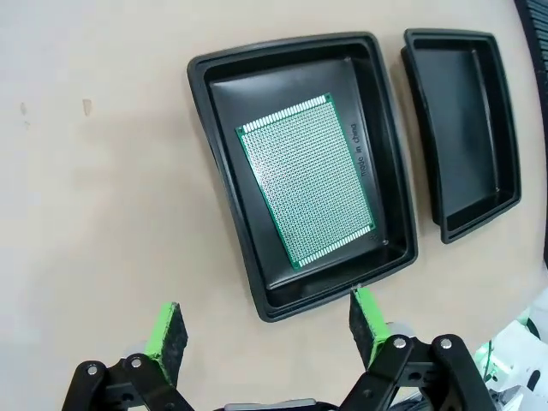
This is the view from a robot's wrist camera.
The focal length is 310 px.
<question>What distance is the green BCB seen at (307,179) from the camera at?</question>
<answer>I'd estimate 9.2 inches.</answer>
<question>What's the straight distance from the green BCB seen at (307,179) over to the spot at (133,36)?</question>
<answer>My estimate is 6.8 inches.</answer>
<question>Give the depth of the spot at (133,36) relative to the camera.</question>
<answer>The camera is 7.3 inches from the spot at (133,36).</answer>
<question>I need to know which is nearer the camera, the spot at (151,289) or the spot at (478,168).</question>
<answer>That's the spot at (151,289).</answer>
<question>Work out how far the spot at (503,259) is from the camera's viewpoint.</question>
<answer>That's 12.6 inches.</answer>
